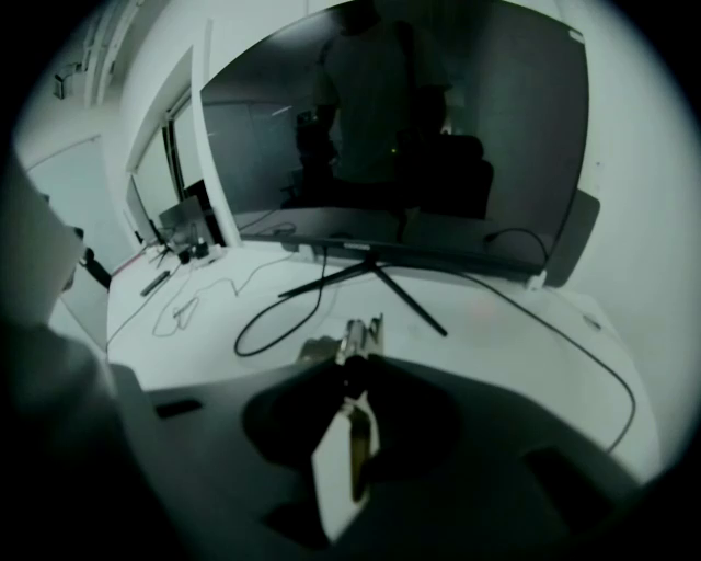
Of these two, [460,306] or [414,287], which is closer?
[460,306]

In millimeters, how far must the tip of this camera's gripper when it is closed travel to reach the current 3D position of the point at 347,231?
193

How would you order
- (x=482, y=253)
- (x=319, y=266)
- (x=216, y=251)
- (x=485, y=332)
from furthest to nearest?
(x=216, y=251) > (x=319, y=266) > (x=485, y=332) > (x=482, y=253)

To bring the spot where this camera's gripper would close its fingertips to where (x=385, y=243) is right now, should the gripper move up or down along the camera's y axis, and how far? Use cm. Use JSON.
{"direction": "up", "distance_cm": 10.1}

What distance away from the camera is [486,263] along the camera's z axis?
20.8 centimetres

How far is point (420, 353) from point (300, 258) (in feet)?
1.303

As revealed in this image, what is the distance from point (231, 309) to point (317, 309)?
0.661 ft

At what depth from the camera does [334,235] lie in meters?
0.269

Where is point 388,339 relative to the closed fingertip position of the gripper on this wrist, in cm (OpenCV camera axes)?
(5.9, 4.7, 13.7)

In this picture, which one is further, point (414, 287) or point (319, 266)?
point (319, 266)

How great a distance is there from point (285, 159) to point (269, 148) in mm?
34

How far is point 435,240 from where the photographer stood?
0.716 feet

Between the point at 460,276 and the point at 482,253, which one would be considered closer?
the point at 482,253

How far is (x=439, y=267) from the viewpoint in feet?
1.148

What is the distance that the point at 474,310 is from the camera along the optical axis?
0.268 meters

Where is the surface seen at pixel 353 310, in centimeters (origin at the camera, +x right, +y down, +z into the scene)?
(-0.3, 6.5, 29.4)

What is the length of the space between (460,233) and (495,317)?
18.7 cm

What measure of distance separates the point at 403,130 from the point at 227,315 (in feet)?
1.442

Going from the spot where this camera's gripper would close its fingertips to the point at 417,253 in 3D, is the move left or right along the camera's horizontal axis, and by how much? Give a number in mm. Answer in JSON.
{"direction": "right", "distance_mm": 102}

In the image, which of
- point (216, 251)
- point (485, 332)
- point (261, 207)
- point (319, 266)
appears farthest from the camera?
point (216, 251)

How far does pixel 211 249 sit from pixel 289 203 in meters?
0.544

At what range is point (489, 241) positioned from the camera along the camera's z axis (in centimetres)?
18.9

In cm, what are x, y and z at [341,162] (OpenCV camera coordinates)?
(-1.8, -14.7, 19.1)

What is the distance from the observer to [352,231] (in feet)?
0.834

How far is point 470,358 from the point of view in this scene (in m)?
0.198

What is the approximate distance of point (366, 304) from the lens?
1.003 ft

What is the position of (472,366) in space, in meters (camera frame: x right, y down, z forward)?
(0.168, 0.131, 0.188)
